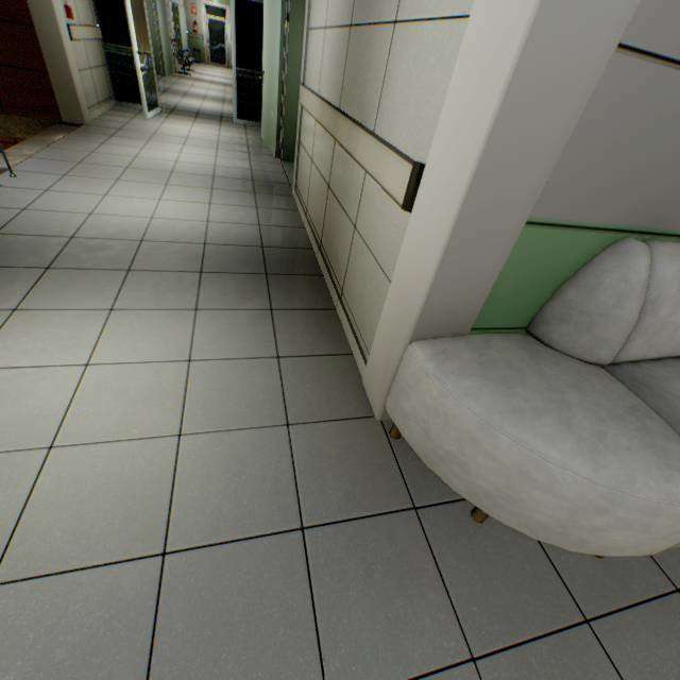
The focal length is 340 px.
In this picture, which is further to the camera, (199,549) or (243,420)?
(243,420)

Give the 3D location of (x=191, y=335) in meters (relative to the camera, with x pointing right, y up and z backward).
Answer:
(-0.92, 0.03, -2.11)

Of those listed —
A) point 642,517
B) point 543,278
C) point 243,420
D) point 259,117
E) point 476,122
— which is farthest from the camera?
point 259,117

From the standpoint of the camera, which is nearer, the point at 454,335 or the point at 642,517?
the point at 642,517

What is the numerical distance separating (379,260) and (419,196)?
1.64ft

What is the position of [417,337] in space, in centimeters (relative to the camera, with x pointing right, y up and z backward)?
(33, 1, -148)

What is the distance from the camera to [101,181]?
374 centimetres

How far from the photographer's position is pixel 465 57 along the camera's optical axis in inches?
41.5

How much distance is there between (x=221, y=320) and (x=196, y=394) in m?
0.64

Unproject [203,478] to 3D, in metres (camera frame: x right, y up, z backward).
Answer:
(-0.58, -0.59, -1.45)

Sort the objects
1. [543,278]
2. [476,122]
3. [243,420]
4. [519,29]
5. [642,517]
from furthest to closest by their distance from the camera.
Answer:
1. [243,420]
2. [543,278]
3. [642,517]
4. [476,122]
5. [519,29]

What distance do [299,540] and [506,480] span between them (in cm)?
81

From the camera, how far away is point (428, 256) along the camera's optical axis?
1291 millimetres

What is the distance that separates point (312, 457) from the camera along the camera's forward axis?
1.61 m

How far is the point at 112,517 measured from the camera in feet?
4.19

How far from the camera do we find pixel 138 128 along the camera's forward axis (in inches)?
227

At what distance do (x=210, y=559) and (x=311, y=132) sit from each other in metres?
3.54

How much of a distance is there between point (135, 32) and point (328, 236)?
6118 mm

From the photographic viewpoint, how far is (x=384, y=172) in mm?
1604

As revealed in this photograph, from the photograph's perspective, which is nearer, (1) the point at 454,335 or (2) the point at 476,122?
(2) the point at 476,122

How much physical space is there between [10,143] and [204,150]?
3024 millimetres

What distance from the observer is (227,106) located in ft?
29.5

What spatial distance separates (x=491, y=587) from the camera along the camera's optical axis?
4.30 feet
